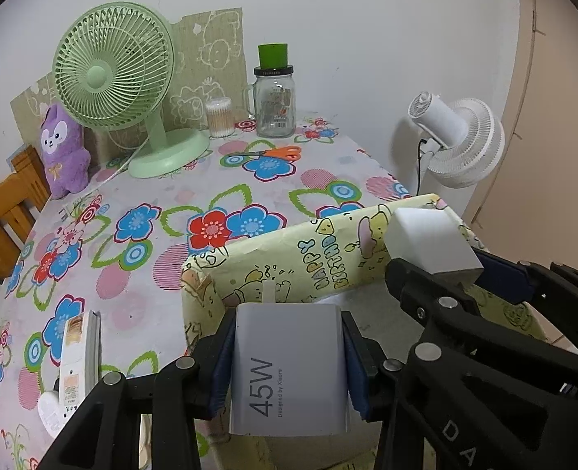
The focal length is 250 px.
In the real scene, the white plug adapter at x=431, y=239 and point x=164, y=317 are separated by 22.9 cm, point to point.
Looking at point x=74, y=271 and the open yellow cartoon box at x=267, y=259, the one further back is point x=74, y=271.
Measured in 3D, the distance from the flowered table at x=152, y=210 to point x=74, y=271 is 15.0 cm.
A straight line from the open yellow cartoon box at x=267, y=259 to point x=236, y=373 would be 7.9 cm long.
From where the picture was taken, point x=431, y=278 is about 8.8 cm away.
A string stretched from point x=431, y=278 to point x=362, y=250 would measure 9.3 cm.
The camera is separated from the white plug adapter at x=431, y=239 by 10.9 cm.
